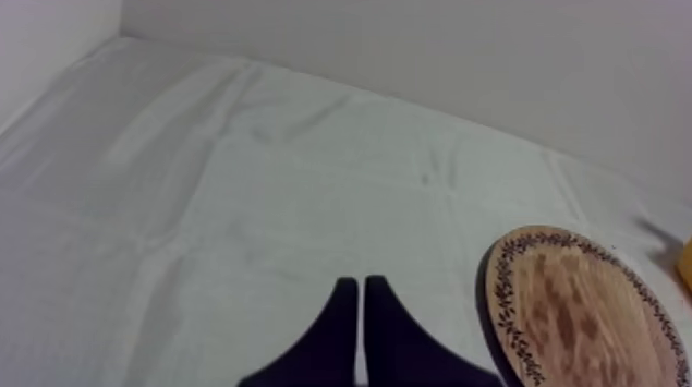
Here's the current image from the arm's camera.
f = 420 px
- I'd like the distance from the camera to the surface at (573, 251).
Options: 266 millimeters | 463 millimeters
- 463 millimeters
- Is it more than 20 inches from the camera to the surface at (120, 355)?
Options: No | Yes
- No
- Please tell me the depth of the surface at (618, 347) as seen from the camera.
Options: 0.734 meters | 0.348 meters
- 0.348 meters
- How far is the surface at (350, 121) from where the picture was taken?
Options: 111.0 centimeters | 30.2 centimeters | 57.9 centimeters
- 57.9 centimeters
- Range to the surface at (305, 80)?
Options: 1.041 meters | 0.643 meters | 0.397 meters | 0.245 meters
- 0.643 meters
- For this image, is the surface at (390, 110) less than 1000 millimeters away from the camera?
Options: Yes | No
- Yes
